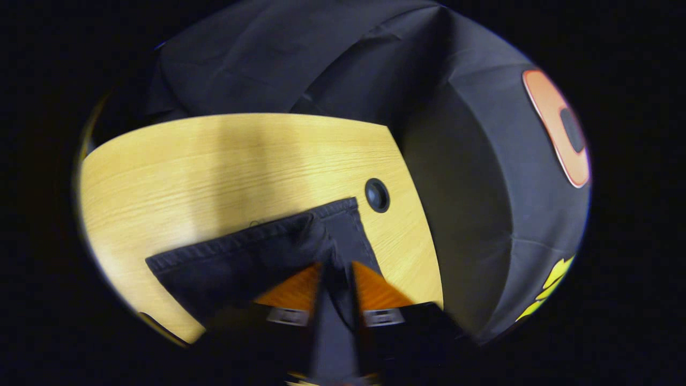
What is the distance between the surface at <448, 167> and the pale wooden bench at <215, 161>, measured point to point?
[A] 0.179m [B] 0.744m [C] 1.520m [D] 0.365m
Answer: [D] 0.365m
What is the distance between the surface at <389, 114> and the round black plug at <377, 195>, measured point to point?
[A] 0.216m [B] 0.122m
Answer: [A] 0.216m
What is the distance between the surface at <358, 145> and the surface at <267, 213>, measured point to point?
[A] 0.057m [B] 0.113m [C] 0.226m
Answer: [C] 0.226m
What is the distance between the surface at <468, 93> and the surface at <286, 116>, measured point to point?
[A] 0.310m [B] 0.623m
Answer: [A] 0.310m
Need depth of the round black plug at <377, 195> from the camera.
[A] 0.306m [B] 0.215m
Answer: [A] 0.306m
